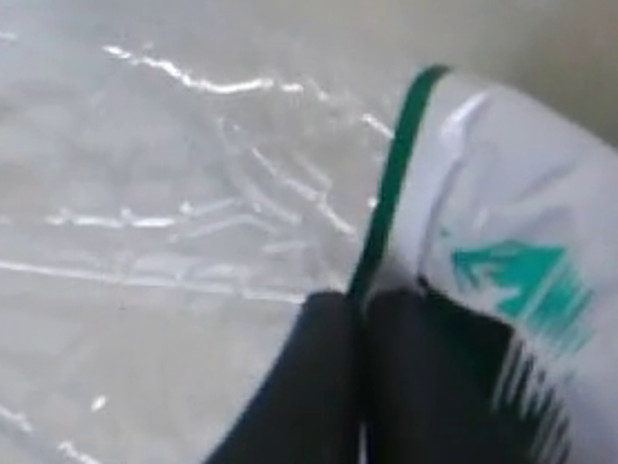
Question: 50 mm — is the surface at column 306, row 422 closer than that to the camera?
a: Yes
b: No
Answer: b

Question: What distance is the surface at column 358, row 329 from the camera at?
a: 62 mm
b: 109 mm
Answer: b

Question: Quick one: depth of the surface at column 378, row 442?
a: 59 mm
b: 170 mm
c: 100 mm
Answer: c

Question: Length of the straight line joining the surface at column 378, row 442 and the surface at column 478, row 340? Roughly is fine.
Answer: 15 mm

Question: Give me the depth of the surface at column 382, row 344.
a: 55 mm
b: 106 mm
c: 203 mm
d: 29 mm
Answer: b

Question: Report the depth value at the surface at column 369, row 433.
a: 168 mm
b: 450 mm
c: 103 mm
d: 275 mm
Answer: c

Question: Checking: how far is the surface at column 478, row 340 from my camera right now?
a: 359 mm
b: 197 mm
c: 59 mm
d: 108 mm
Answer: d

